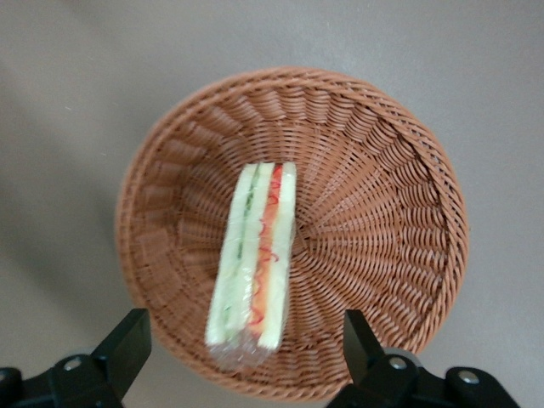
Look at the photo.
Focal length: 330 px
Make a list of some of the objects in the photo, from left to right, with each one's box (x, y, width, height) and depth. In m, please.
1. brown wicker basket: [116, 67, 352, 334], 0.305 m
2. wrapped sandwich: [206, 162, 90, 207], 0.221 m

